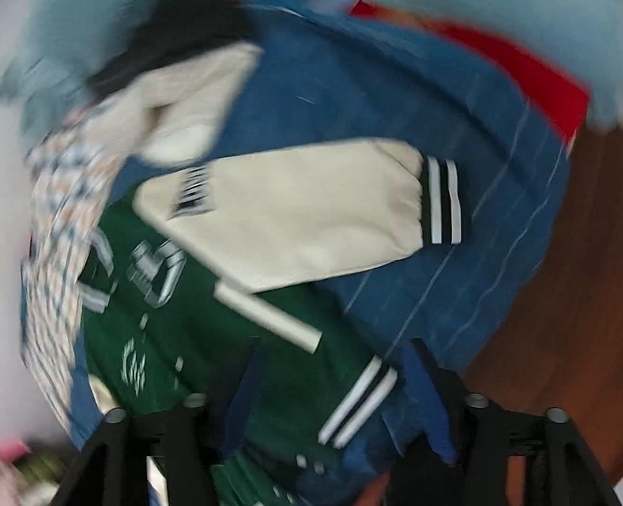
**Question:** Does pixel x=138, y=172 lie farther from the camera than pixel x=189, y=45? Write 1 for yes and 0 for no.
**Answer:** 1

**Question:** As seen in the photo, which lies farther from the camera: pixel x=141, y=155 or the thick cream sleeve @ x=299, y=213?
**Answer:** pixel x=141, y=155

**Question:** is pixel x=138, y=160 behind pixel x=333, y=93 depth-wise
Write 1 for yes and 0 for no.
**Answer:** 1

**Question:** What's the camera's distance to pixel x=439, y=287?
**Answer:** 10.5 in

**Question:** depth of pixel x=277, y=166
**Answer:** 13.5 in

